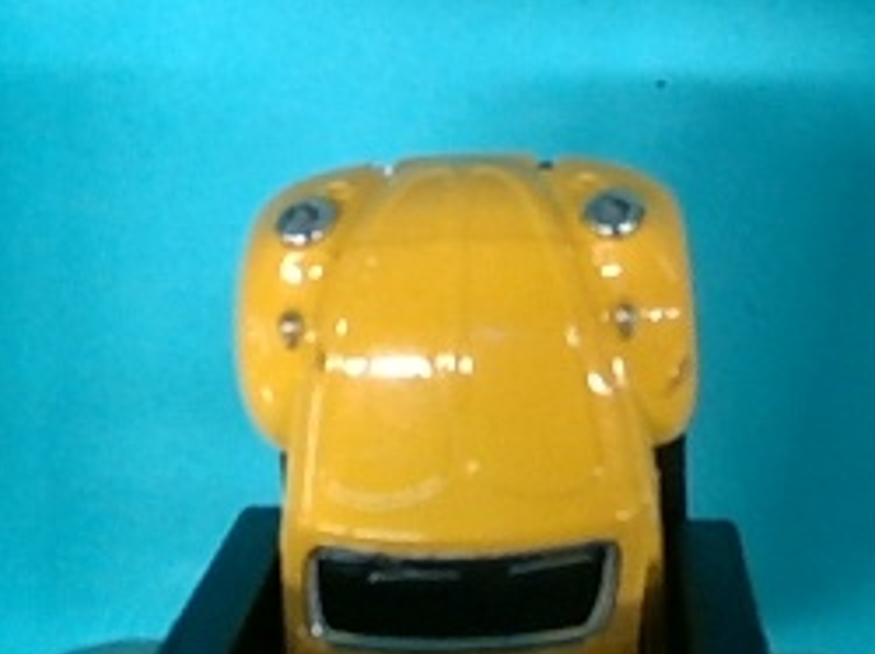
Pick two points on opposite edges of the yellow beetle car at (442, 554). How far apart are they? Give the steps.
Actual size ≈ 3.5 cm
Opposite edges: (281, 554), (659, 554)
Apparent size = 659 − 281 = 378 px
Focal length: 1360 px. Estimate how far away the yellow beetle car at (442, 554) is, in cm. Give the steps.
Depth = focal length × actual size / apparent size = 1360 × 3.5 / 378 = 12.6 cm
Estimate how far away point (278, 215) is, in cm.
14.2
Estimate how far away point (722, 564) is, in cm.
14.6
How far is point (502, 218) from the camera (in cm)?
13.8
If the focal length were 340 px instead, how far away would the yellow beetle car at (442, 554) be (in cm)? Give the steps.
Depth = focal length × actual size / apparent size = 340 × 3.5 / 378 = 3.1 cm
